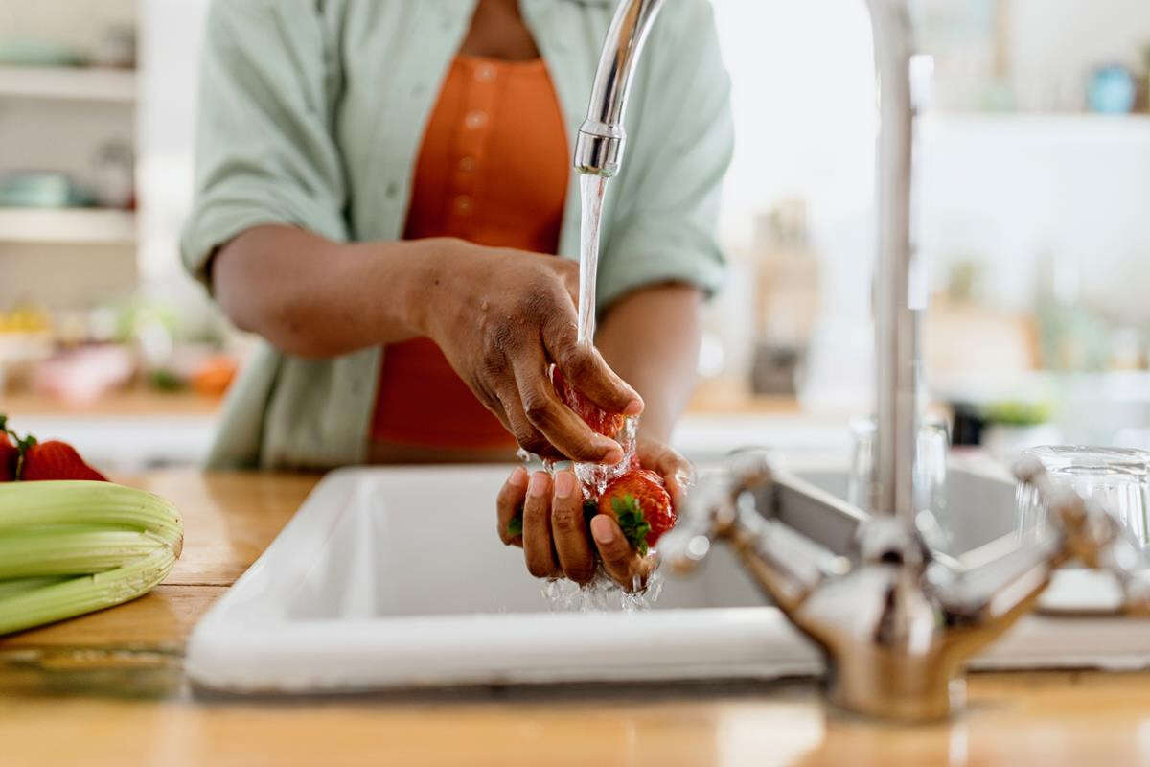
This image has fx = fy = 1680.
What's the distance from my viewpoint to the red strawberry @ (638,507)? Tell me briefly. The depth is 887mm.
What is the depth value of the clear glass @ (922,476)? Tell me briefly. The clear glass @ (922,476) sits about 1015mm away.
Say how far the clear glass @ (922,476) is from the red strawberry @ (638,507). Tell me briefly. 218mm
